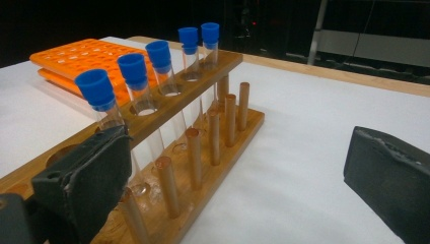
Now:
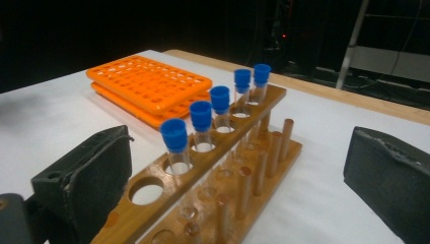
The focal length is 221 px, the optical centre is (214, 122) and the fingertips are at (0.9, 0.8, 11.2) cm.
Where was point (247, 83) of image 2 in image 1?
[195, 43]
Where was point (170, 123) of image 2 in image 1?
[90, 74]
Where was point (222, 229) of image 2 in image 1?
[171, 199]
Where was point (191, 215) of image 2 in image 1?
[142, 191]
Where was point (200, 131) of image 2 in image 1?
[136, 89]
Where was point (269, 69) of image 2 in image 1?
[217, 26]
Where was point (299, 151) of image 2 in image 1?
[262, 121]
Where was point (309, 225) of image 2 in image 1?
[272, 190]
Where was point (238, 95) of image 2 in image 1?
[187, 57]
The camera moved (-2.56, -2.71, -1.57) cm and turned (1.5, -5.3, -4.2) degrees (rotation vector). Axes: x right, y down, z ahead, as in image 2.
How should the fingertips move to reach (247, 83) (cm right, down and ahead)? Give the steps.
Same point in image 1: (195, 43)
Lens distortion: small
Without the rotation = (195, 43) rotated by (-1.5, 5.3, 4.2) degrees = (221, 49)
Parallax in y = 49 - 83 = -34 px
Pixels from centre = 49 - 122 = -73 px
Depth = (focal length * move down - pixels from centre * move ahead) / parallax = (221 * (-2.71) - (-73) * (-1.57)) / (-34) = (-598.91 - 114.61) / (-34) = -713.52 / (-34) = 21.0 cm
Right of the camera = (x - centre x) * depth / focal length = (247 - 214) * 21.0 / 221 = 3.1 cm
Down from the camera = (y - centre y) * depth / focal length = (83 - 122) * 21.0 / 221 = -3.7 cm
From the fingertips = (right, down, depth) - fingertips = (3.1, -3.7, 21.0) - (0.9, 0.8, 11.2) = (2.2, -4.5, 9.8) cm
Between the fingers? no
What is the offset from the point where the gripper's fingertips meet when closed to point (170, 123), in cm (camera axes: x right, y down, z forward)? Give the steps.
Same point in image 1: (90, 74)
Lens distortion: small
Without the rotation = (90, 74) rotated by (-1.5, 5.3, 4.2) degrees = (120, 74)
Parallax in x = 120 - 170 = -50 px
Pixels from centre = 120 - 214 = -94 px
Depth = (focal length * move right - pixels from centre * move ahead) / parallax = (221 * (-2.56) - (-94) * (-1.57)) / (-50) = (-565.76 - 147.58) / (-50) = -713.34 / (-50) = 14.3 cm
Right of the camera = (x - centre x) * depth / focal length = (170 - 214) * 14.3 / 221 = -2.8 cm
Down from the camera = (y - centre y) * depth / focal length = (123 - 122) * 14.3 / 221 = 0.1 cm
From the fingertips = (right, down, depth) - fingertips = (-2.8, 0.1, 14.3) - (0.9, 0.8, 11.2) = (-3.7, -0.7, 3.1) cm
Between the fingers? no
